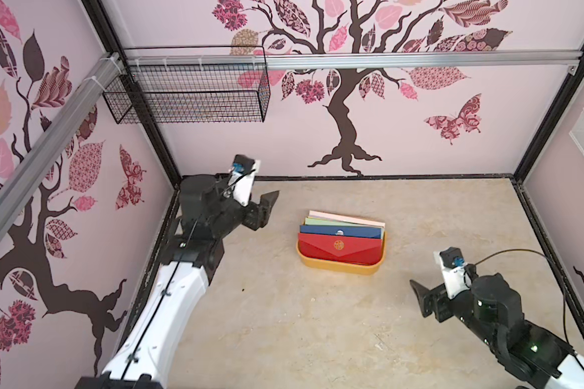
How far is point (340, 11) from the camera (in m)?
0.89
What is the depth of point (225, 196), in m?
0.71
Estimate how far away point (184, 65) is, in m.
0.93
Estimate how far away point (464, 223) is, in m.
1.12
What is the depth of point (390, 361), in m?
0.85
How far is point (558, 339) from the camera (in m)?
0.56
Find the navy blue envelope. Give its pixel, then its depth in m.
(357, 232), 0.985 m
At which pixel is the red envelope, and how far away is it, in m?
(330, 248), 0.948 m
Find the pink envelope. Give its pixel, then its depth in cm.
(329, 217), 104.8 cm
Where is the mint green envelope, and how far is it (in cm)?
(309, 221), 102.6 cm
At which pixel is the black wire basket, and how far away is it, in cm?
(133, 97), 101.0 cm
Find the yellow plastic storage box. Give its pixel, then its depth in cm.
(315, 262), 95.9 cm
